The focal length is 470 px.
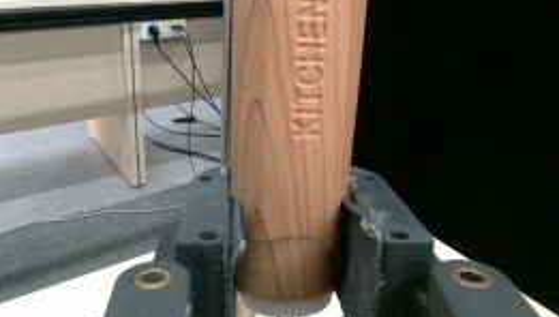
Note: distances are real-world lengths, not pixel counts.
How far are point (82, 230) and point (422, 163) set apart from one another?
3.661 feet

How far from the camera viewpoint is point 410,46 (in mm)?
1165

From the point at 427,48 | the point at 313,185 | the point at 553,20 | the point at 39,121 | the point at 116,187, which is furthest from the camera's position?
the point at 116,187

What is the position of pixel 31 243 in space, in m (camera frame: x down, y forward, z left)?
(0.276, 1.454, 0.813)

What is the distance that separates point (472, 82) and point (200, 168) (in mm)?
1220

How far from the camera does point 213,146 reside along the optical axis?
7.095 ft

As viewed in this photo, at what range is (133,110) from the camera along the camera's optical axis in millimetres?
1629

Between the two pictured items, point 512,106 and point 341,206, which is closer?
point 341,206

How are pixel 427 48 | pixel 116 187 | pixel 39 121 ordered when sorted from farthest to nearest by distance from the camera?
1. pixel 116 187
2. pixel 39 121
3. pixel 427 48

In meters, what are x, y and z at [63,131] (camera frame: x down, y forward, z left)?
(-0.128, 2.144, 1.030)

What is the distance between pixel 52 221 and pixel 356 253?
1.686 meters

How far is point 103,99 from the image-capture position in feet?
5.108

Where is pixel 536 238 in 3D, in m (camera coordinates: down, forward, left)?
(0.169, 1.006, -0.536)

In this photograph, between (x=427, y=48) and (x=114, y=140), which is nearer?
(x=427, y=48)

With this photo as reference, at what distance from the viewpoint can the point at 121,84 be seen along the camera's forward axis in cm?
156.9

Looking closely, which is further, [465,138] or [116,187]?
[116,187]

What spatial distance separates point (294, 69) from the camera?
0.087 metres

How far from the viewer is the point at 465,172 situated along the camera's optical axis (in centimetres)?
110.6

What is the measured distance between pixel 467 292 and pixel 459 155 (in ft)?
3.641

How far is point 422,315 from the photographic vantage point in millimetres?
79

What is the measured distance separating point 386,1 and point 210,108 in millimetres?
1265

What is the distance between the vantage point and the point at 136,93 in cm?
159.4

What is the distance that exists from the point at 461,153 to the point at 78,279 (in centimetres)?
90.1
